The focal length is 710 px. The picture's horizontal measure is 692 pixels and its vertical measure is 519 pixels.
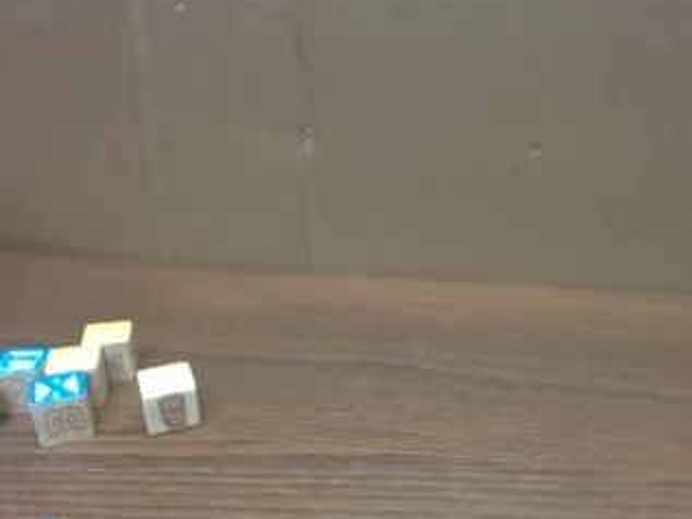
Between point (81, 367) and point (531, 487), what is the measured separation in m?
0.28

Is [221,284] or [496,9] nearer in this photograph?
[496,9]

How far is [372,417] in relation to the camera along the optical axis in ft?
1.45

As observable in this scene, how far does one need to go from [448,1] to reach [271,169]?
204 mm

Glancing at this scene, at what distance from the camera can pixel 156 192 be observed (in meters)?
0.67

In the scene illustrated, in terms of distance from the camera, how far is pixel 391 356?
51.1 cm

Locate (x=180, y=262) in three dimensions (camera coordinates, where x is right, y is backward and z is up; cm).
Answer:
(-15.5, -68.9, -0.4)

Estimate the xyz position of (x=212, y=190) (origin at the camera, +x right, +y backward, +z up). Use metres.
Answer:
(-0.118, -0.655, 0.061)

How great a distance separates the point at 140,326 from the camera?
0.57 metres

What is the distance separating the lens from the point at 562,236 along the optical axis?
0.60 meters

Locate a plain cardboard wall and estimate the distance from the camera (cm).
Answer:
[594, 90], 55.3 cm

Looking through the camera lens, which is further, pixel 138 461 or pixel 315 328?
pixel 315 328

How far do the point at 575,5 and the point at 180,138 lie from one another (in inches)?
13.66

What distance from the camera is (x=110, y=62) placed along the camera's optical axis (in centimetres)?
63.1

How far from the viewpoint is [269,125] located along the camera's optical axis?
62.1 centimetres

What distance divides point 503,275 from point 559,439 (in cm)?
23.4

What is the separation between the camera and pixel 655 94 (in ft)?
1.78

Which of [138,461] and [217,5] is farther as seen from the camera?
[217,5]
